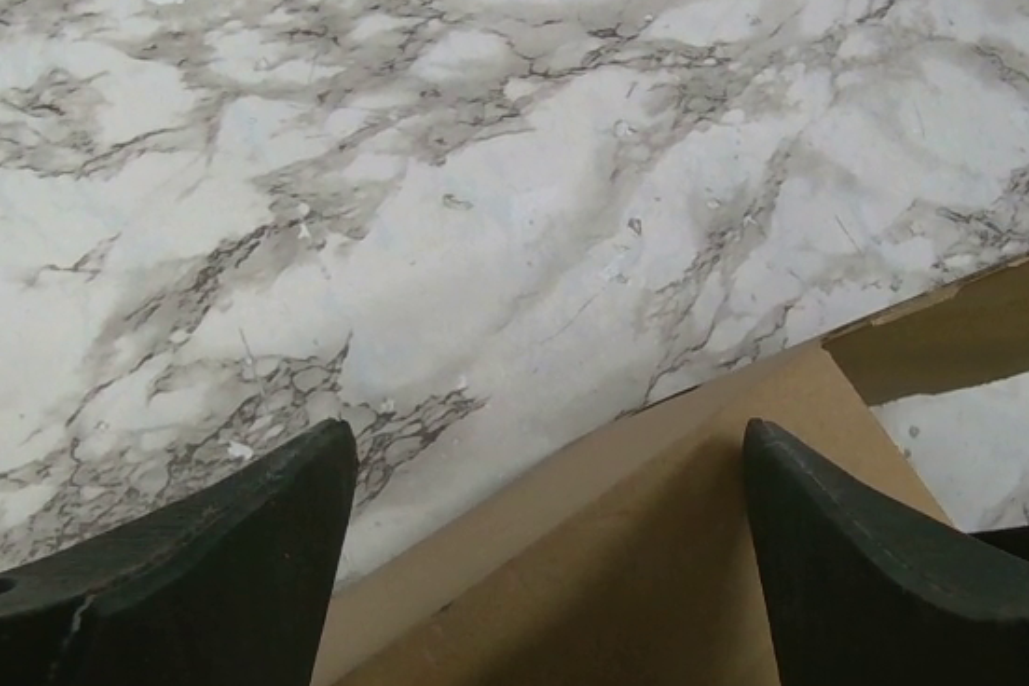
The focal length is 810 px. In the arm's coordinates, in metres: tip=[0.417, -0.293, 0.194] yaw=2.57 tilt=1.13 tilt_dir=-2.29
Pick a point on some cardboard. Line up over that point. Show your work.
Cardboard: at (552, 642)
Spot straight below the gripper: (422, 486)
Error right in the picture ≈ 0.002 m
Error up in the picture ≈ -0.036 m
Picture right, in the arm's axes = (cos(yaw), sin(yaw)) = (cos(2.57), sin(2.57)) = (-0.841, 0.541)
Picture up, in the arm's axes = (-sin(yaw), cos(yaw)) = (-0.541, -0.841)
Move = error right × picture right + error up × picture up = 0.002 × (-0.841, 0.541) + (-0.036) × (-0.541, -0.841) = (0.018, 0.031) m
New position = tip + move = (0.417, -0.293) + (0.018, 0.031) = (0.435, -0.262) m
Length of the move = √(0.018² + 0.031²) = 0.036 m
Lined up already (within 0.02 m)? 0.036 ≥ 0.02, so no
